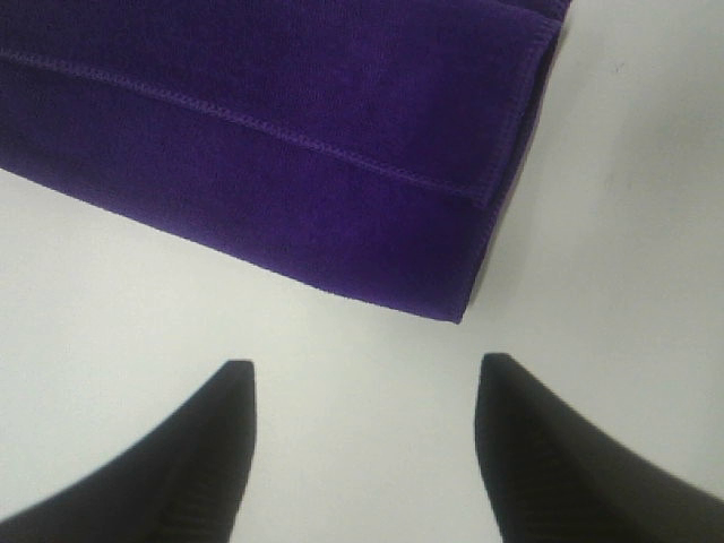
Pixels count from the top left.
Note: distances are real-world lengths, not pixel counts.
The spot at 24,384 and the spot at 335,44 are 22 centimeters apart.
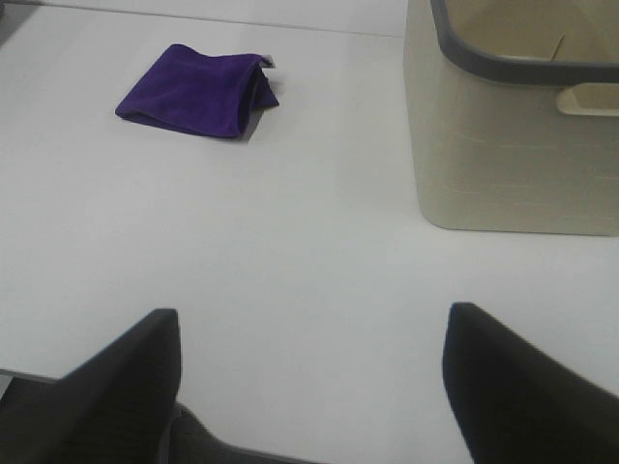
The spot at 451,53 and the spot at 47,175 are 44 centimeters apart.
